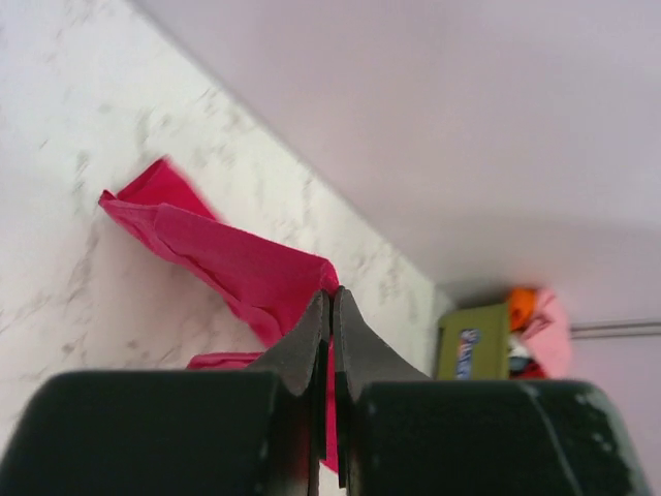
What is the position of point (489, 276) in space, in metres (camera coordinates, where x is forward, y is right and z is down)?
(0.862, 0.326, 0.057)

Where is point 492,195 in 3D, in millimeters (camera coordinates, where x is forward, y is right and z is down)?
(668, 258, -89)

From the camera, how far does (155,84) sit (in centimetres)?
54.2

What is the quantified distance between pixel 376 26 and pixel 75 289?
45.5 cm

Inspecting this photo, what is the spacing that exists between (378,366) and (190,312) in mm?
477

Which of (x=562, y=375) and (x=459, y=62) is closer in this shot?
(x=459, y=62)

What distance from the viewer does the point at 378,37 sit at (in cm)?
49.7

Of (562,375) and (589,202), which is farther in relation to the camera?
(562,375)

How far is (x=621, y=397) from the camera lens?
32.19 inches

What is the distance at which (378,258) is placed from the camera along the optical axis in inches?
32.07

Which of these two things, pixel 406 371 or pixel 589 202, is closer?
pixel 406 371

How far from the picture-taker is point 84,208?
448 millimetres

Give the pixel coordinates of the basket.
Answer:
(473,341)

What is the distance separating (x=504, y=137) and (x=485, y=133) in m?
0.026

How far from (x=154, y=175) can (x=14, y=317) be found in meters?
0.212

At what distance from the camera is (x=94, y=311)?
43.5 cm

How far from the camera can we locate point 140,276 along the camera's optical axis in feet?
1.567

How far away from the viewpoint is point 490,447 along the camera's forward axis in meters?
0.030
